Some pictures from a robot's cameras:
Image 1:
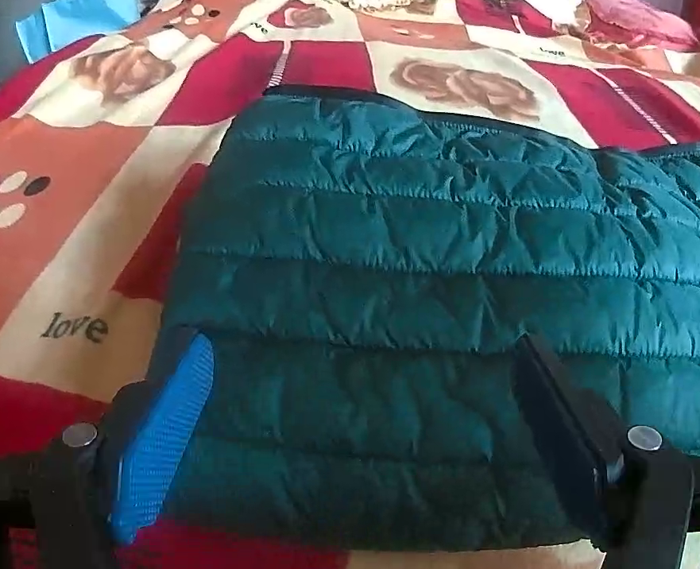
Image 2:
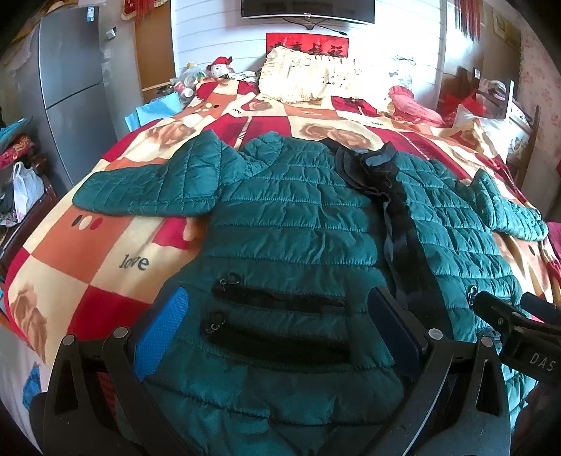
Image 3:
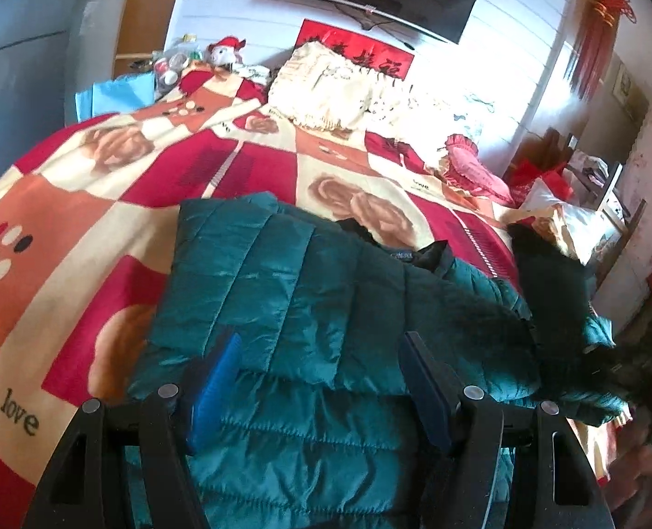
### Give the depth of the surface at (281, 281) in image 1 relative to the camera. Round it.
I'd estimate 21 centimetres.

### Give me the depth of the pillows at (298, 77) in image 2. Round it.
Roughly 90 centimetres from the viewpoint.

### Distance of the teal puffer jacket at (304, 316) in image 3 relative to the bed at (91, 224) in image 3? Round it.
Close to 29 centimetres.

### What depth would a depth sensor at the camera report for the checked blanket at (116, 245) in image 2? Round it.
Estimated at 25 centimetres.

